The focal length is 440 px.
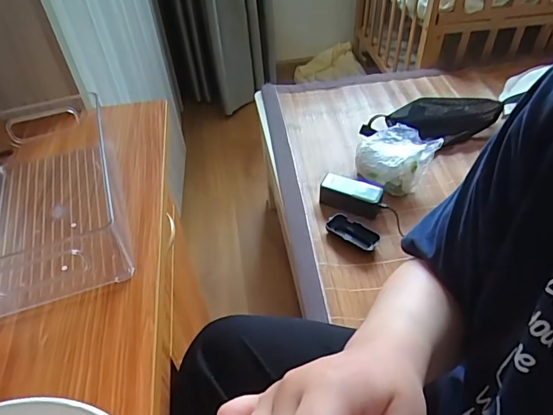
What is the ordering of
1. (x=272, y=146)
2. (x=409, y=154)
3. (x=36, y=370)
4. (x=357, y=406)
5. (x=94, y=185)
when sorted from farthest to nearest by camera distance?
(x=272, y=146) → (x=409, y=154) → (x=94, y=185) → (x=36, y=370) → (x=357, y=406)

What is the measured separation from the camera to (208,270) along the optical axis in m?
1.456

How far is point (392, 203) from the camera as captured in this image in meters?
0.952

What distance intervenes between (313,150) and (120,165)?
611mm

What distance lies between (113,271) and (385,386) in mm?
306

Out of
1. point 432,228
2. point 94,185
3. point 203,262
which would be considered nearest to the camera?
point 432,228

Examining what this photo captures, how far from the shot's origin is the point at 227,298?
4.959 ft

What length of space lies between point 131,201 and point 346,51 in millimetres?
1534

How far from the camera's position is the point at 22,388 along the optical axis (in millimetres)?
367

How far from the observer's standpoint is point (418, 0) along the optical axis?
1.240 metres

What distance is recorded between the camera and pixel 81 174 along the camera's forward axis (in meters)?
0.555

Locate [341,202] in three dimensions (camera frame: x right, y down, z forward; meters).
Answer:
(0.136, -0.011, 0.927)

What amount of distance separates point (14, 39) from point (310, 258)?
0.581 m

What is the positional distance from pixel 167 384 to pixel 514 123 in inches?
17.89

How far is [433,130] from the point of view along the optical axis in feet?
3.445

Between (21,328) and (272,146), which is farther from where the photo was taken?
(272,146)

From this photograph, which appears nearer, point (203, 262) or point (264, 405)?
point (264, 405)

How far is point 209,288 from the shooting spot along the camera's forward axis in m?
1.452

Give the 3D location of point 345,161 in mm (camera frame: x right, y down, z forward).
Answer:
(169, -113, 1088)

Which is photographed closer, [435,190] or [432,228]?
[432,228]

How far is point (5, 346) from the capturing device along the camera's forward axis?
0.393 m

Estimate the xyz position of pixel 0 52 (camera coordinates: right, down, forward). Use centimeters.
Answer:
(-38.1, -21.4, 61.2)

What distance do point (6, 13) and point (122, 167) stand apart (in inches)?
9.90
